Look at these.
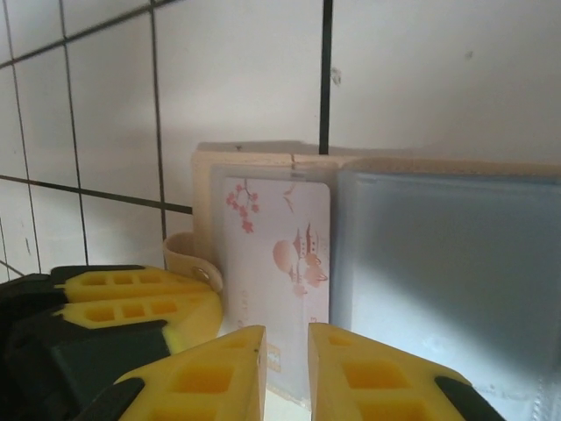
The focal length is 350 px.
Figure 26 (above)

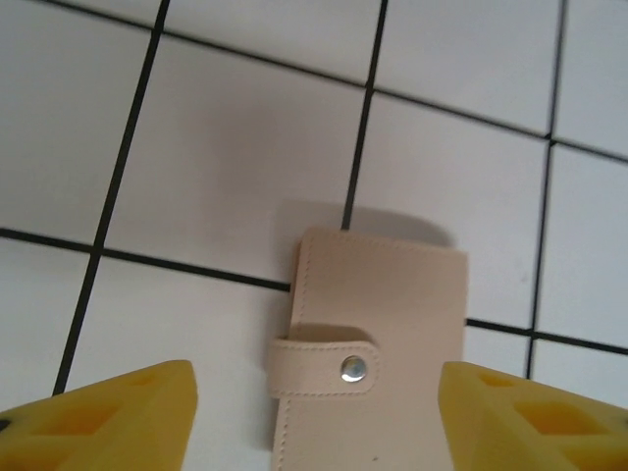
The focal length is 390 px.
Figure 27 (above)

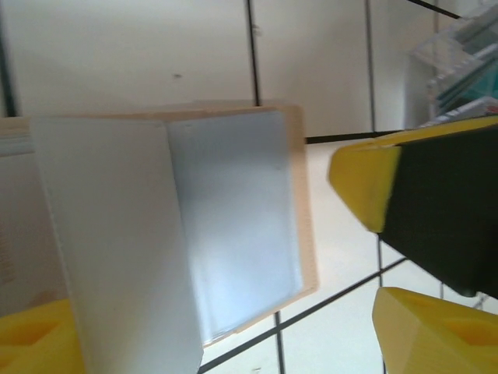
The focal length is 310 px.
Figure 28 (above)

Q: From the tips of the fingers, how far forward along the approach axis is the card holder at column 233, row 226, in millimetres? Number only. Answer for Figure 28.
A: 48
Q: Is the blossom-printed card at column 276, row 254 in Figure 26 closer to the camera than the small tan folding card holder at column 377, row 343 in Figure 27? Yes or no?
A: Yes.
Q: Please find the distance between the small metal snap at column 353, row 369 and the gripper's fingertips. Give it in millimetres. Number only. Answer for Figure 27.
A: 58
